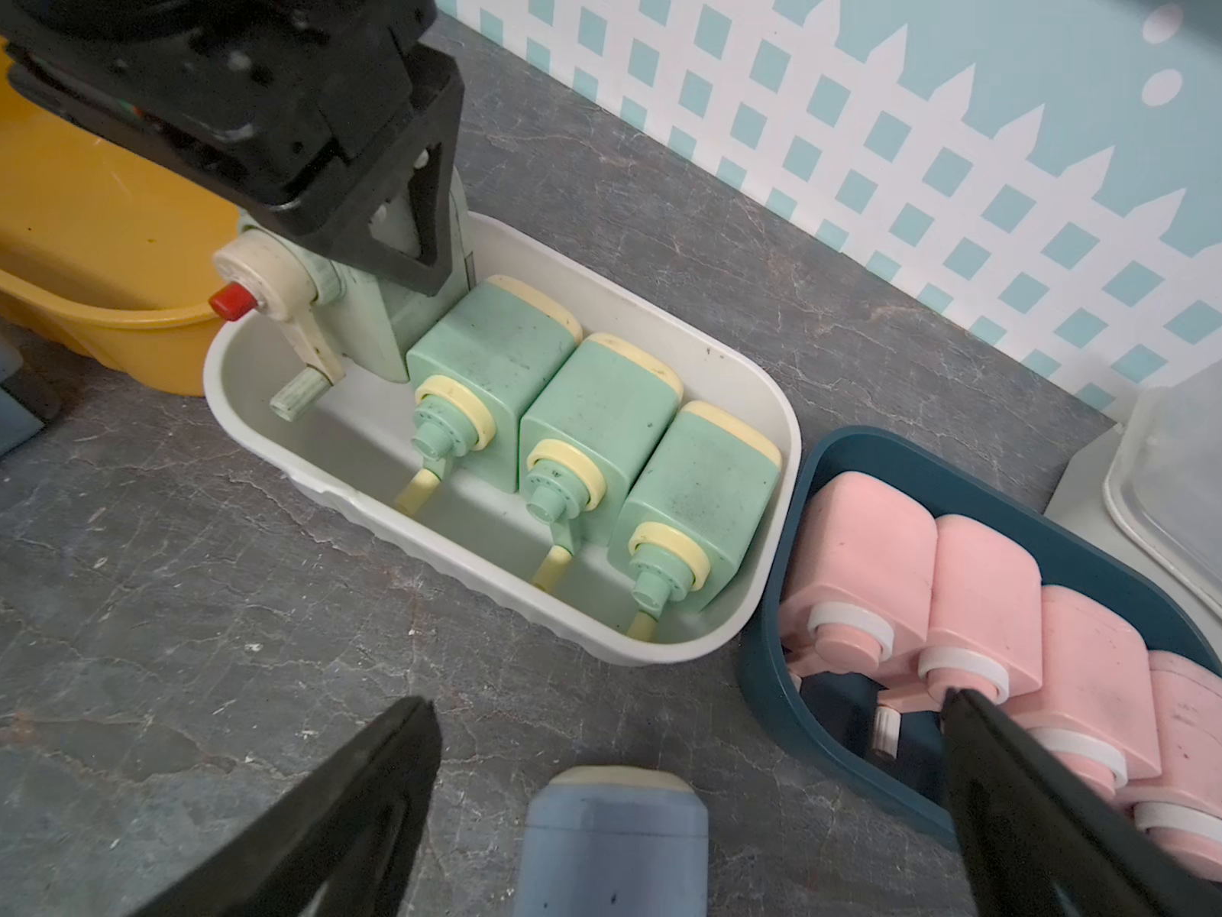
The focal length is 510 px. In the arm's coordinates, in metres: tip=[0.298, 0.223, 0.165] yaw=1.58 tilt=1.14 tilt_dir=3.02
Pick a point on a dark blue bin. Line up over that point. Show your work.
Dark blue bin: pixel (830, 740)
Where the gripper would land: (622, 782)
Offset right in the picture ≈ 0.080 m
Offset up in the picture ≈ 0.017 m
Picture right, in the arm's axes = (cos(yaw), sin(yaw)) = (cos(1.58), sin(1.58)) = (-0.009, 1.000)
Picture up, in the arm's axes = (-sin(yaw), cos(yaw)) = (-1.000, -0.009)
Move = offset right × picture right + offset up × picture up = 0.080 × (-0.009, 1.000) + 0.017 × (-1.000, -0.009) = (-0.018, 0.080) m
New position = tip + move = (0.298, 0.223) + (-0.018, 0.080) = (0.280, 0.303) m
Distance to move = √((-0.018)² + 0.080²) = 0.082 m
Lined up before the move (within 0.02 m)? 0.082 ≥ 0.02, so no
